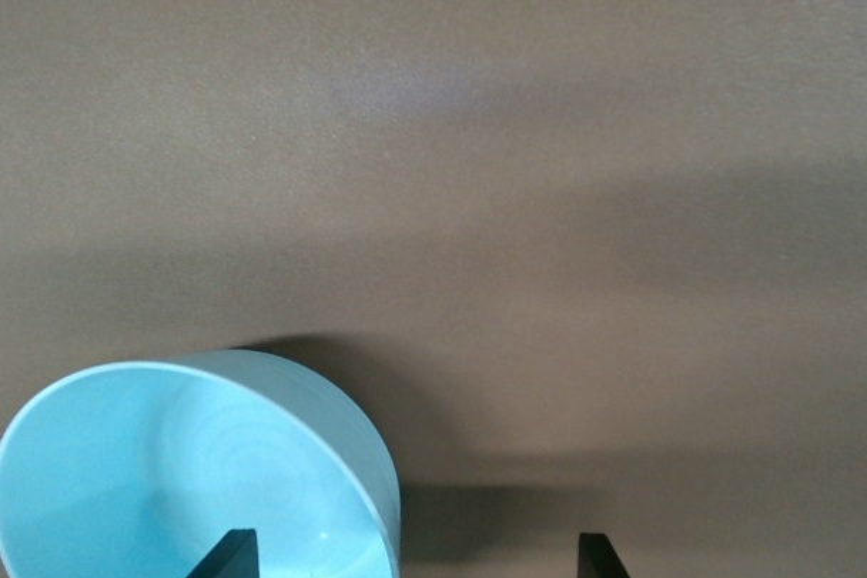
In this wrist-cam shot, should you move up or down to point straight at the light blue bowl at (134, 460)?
up
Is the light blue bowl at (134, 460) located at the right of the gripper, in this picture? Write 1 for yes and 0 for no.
0
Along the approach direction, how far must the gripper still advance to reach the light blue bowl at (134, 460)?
1.0 inches
